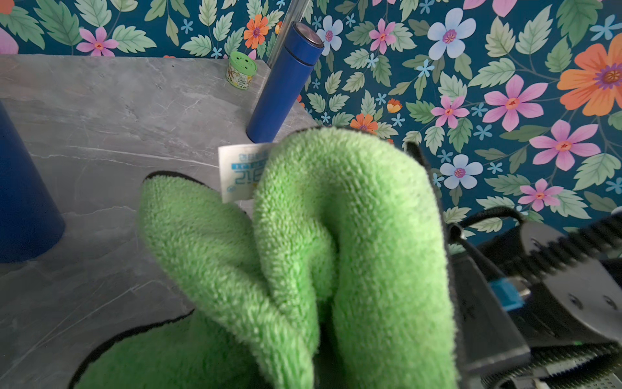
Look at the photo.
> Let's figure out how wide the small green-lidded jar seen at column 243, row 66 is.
5.8 centimeters
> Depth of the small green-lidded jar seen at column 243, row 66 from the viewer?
52.4 centimeters
